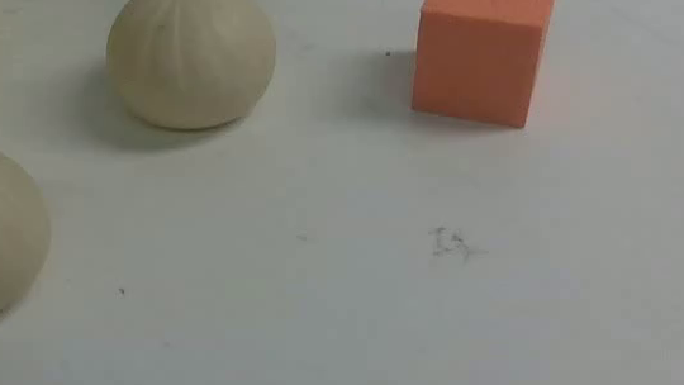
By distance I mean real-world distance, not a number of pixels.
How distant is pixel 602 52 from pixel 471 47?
0.198ft

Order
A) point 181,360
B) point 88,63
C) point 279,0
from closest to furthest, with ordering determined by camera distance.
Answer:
point 181,360
point 88,63
point 279,0

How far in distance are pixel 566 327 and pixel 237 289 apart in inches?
3.26

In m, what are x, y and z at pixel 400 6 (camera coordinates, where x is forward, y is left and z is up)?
(0.398, -0.019, 0.063)

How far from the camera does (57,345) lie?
0.28 metres

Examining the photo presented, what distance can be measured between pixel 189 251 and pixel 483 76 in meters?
0.10

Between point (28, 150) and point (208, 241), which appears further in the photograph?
point (28, 150)

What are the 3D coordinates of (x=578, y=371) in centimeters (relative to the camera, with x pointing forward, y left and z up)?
(28.3, -5.6, -4.3)

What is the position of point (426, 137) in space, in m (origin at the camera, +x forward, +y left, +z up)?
(0.347, -0.024, 0.016)

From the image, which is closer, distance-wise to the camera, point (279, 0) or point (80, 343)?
point (80, 343)

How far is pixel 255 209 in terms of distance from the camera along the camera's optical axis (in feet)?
1.06

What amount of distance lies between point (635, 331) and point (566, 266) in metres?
0.03

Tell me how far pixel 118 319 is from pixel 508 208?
0.11 meters

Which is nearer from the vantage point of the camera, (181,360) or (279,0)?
(181,360)

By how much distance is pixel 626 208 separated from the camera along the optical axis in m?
0.33

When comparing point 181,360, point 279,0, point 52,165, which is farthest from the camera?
point 279,0

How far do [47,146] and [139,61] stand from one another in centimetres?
4.0

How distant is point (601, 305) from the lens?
0.30 m

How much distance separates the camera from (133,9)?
1.101ft

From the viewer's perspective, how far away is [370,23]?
1.280ft

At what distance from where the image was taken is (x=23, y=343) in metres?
0.28

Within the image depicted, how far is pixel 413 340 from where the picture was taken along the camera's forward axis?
0.29 m

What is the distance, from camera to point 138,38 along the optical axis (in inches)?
12.96
